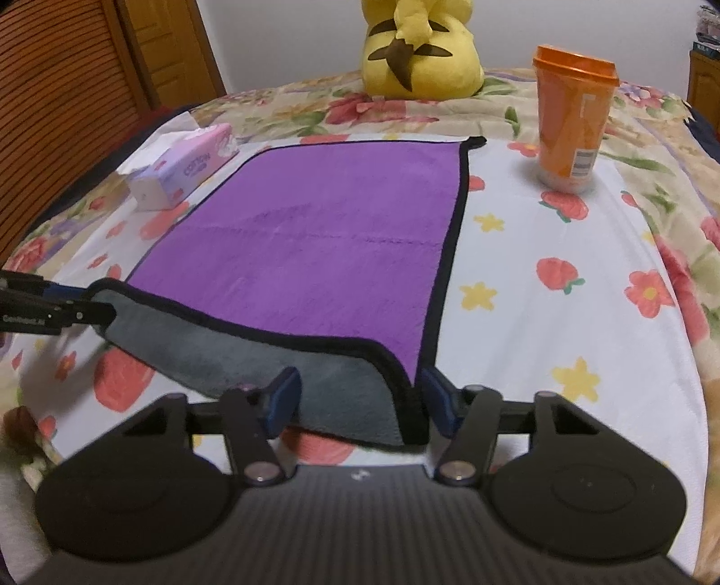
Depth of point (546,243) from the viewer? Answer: The camera sees point (546,243) at a depth of 0.224m.
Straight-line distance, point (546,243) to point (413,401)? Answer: The distance separating point (546,243) and point (413,401) is roughly 0.171m.
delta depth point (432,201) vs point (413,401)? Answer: The distance from the camera to point (432,201) exceeds that to point (413,401) by 0.140m.
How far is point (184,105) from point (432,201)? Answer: Taking depth into account, point (184,105) and point (432,201) are 0.993m apart.
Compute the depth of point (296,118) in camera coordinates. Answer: The distance between the camera and point (296,118) comes out to 0.582m.
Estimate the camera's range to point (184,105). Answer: Point (184,105) has a depth from the camera of 0.831m.
